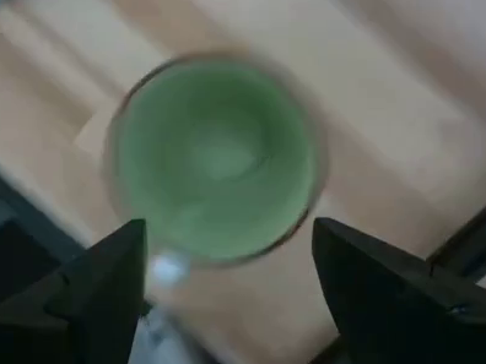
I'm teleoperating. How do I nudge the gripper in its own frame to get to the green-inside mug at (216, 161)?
right: 0.2 in, down: 1.3 in, forward: 5.7 in
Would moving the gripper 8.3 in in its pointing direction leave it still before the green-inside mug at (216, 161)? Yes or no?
no
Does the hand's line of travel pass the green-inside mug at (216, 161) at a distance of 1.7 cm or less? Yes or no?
no
